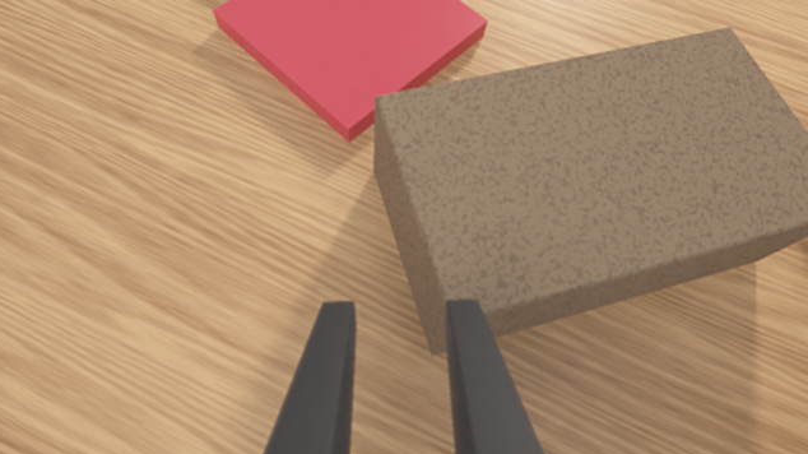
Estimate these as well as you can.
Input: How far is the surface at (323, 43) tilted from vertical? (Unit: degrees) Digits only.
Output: 90
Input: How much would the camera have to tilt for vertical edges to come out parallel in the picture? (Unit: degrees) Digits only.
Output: 65
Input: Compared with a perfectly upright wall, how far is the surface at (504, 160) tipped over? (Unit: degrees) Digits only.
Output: 90
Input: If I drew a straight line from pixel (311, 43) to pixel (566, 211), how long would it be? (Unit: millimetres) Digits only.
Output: 136
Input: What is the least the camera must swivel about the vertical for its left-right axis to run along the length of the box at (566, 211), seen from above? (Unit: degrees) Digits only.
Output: 17
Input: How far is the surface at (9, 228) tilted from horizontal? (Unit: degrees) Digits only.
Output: 0
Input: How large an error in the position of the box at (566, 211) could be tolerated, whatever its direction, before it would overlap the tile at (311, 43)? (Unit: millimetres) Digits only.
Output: 17
